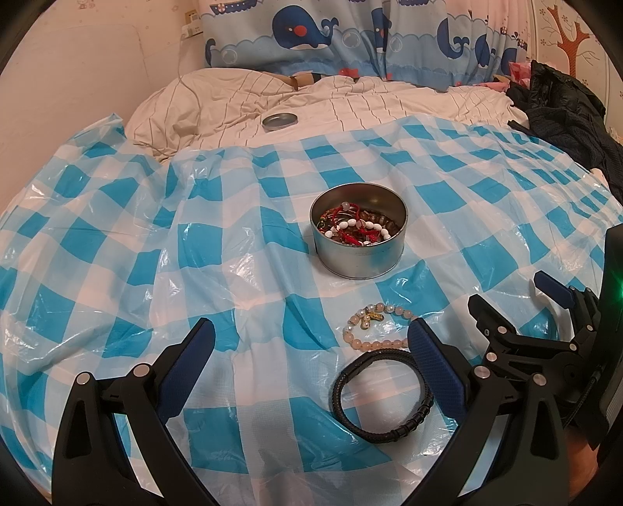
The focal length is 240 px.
Which one is less deep in the scene, point 277,218 or point 412,416? Format: JSON -> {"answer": "point 412,416"}
Give me the depth of point 301,400. Answer in m. A rough figure will do. Format: JSON -> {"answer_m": 0.13}
How far is point 412,416 away from point 277,218? Answer in m. A rough figure will do. Format: JSON -> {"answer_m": 0.23}
Tell which is farther away: point 332,304 or point 263,376. Format: JSON -> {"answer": "point 332,304"}
Point 104,243 is it farther from camera than point 379,346? Format: JSON -> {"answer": true}
distance from point 332,304 to point 379,346? Answer in m. A rough figure will do. Format: JSON -> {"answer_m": 0.06}
need distance point 104,243 to point 301,400
Answer in m. A rough figure will do. Format: JSON -> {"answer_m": 0.30}
